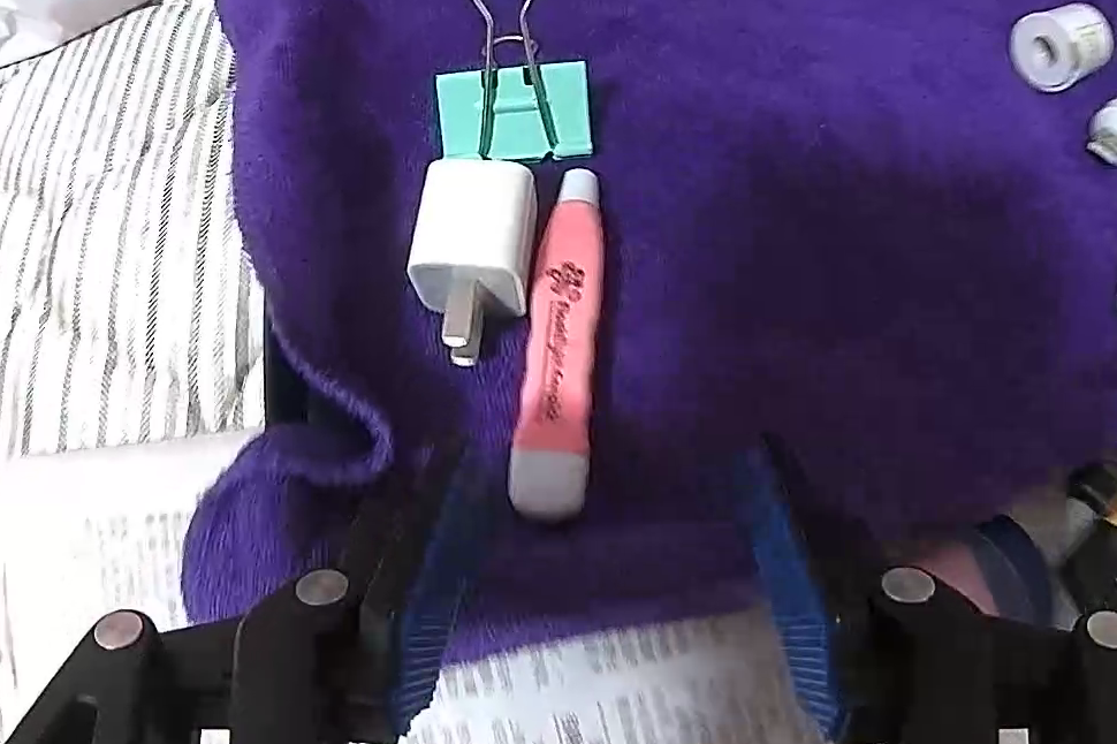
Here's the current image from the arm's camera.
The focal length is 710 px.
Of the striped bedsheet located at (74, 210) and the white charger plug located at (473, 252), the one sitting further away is the striped bedsheet.
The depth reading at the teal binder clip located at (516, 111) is 189 millimetres.
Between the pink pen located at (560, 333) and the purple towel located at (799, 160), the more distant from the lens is the purple towel.
